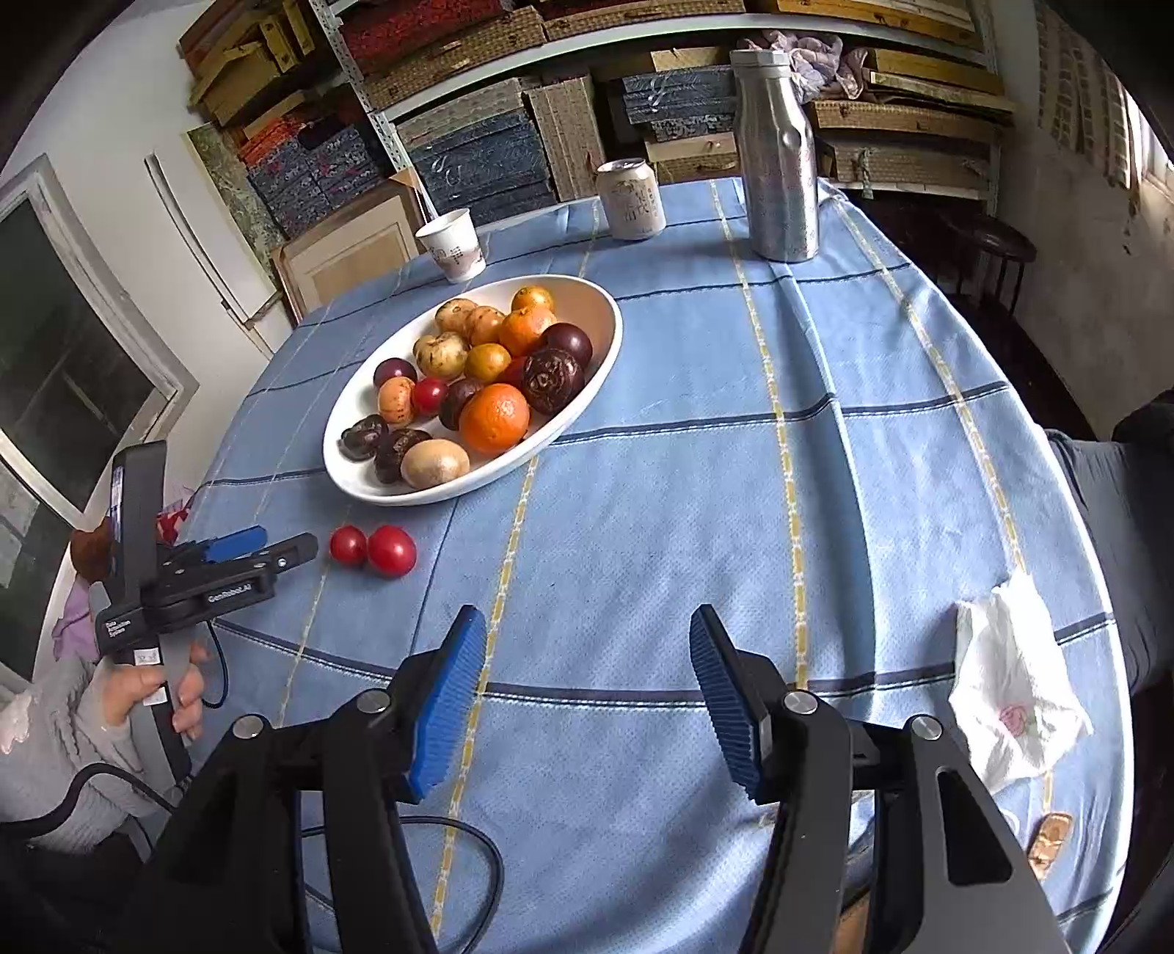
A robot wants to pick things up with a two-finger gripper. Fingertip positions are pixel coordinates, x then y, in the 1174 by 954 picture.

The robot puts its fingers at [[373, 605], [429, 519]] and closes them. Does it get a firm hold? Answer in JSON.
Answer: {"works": false, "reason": "blocked"}

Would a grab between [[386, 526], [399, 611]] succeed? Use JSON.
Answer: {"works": false, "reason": "blocked"}

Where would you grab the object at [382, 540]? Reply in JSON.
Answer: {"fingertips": [[363, 568], [442, 552]]}

